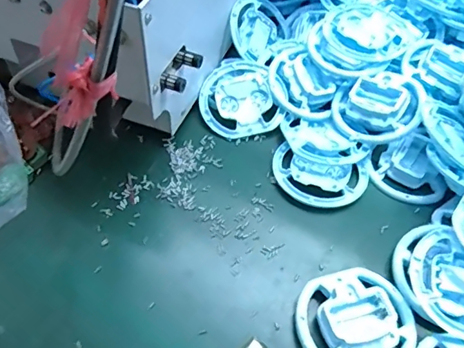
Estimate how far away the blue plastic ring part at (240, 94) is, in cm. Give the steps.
Edge pixels: (200, 113), (283, 113)
Actual size ≈ 10.4 cm
Size in the image = 283 - 200 = 83 px
Focal length ≈ 480 px
Distance from the camera = focal length · actual size / size in the image = 480 · 10.4 / 83 = 60.1 cm
